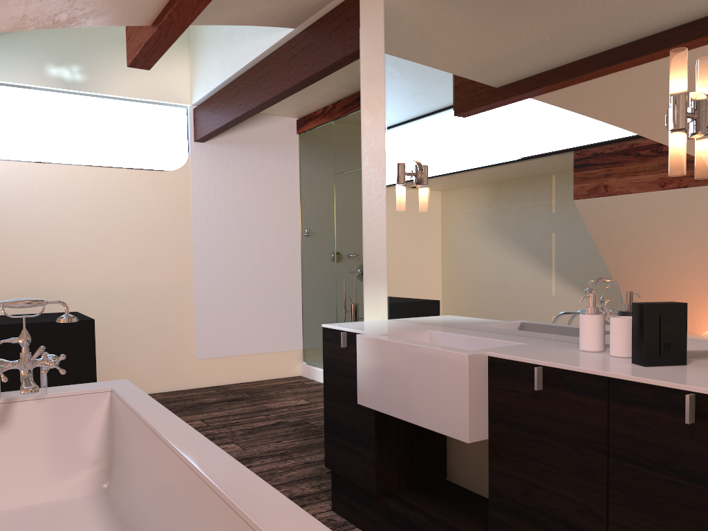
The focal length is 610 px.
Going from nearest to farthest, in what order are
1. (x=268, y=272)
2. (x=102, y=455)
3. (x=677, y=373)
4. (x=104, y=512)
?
(x=677, y=373) < (x=104, y=512) < (x=102, y=455) < (x=268, y=272)

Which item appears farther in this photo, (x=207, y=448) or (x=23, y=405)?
(x=23, y=405)

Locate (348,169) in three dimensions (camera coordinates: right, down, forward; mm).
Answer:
(-44, -1025, 5193)

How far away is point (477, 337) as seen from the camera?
220 centimetres

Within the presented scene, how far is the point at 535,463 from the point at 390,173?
62.1 inches

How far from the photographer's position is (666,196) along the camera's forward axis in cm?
173

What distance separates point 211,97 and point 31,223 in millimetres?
1729

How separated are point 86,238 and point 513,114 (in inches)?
154

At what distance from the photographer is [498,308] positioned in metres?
2.30

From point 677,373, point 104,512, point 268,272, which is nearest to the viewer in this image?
point 677,373

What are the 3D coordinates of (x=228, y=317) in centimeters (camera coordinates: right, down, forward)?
(-115, 25, 563)

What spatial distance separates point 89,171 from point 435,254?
3545mm

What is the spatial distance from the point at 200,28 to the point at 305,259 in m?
2.21

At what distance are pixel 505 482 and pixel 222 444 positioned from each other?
239 centimetres

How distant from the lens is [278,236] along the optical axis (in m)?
5.87

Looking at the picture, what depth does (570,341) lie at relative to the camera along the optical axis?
202 centimetres

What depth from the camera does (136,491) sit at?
1.96 meters

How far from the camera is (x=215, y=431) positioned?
4100 mm

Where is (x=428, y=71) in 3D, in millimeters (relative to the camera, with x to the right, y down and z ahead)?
(318, -934, 2619)

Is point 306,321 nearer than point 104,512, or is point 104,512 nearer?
point 104,512

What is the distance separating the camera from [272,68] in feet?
13.1

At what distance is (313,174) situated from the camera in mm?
5727
